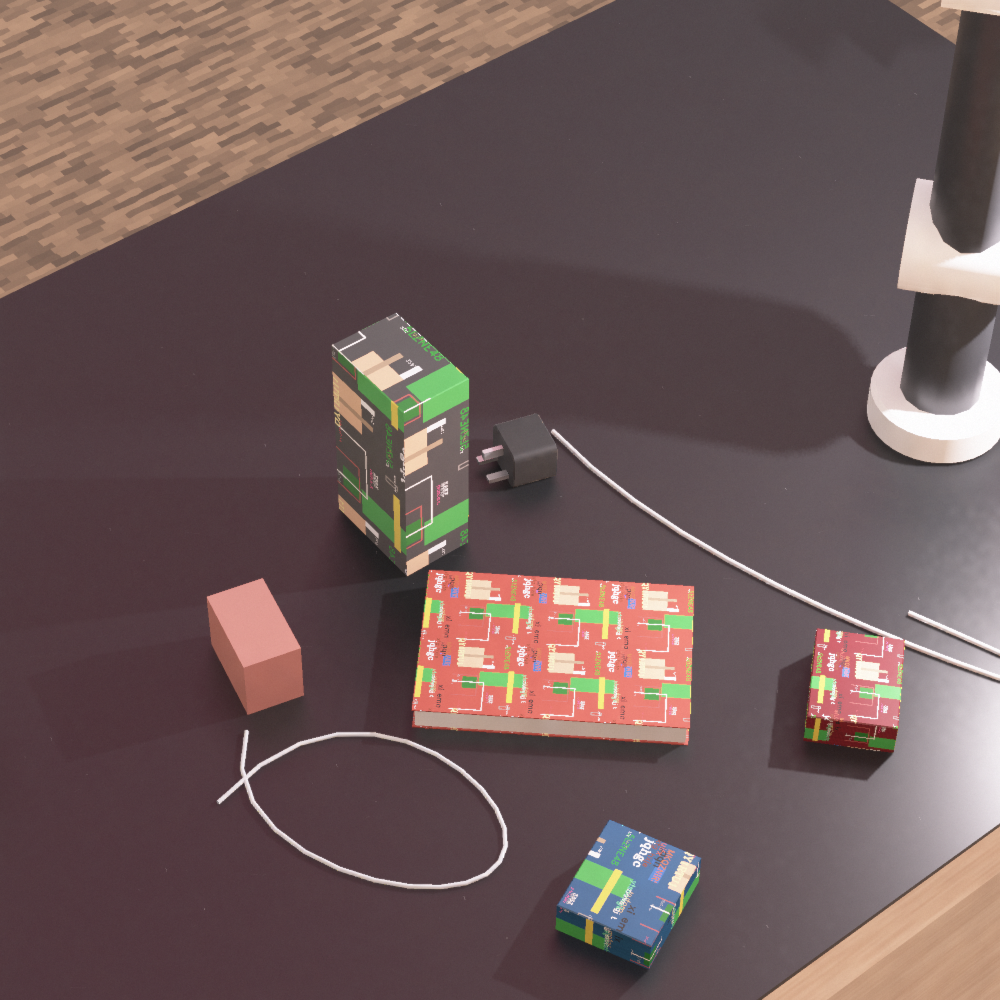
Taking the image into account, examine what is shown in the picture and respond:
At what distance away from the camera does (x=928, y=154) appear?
243.0cm

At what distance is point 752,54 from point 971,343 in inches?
21.68

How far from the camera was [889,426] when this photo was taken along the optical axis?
2.151 metres

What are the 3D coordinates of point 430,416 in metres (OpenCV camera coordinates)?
(-0.051, -0.062, 1.958)

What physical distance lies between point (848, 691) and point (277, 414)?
54.3cm

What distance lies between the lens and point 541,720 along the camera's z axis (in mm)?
1947

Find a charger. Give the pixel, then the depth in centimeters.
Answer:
[521, 451], 210.9 centimeters

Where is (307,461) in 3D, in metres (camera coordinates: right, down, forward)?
(-0.156, -0.031, 2.150)

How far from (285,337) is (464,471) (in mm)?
295

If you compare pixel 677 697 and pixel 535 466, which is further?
pixel 535 466

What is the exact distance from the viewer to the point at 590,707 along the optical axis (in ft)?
6.399

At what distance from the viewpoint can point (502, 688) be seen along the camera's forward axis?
196.2 cm

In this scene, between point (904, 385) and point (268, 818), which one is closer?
point (268, 818)

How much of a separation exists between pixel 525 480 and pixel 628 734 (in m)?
0.268

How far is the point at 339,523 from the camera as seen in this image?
2103 millimetres

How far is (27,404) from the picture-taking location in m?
2.191

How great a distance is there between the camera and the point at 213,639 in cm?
200.1
